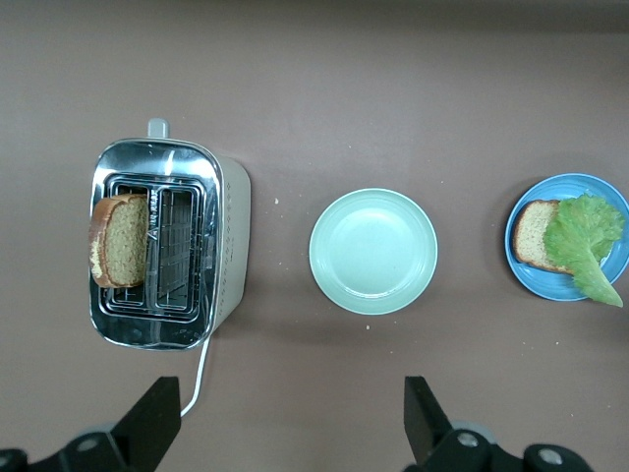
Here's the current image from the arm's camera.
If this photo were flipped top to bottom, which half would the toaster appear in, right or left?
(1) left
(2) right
1
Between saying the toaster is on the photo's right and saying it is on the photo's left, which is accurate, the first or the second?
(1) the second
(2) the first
1
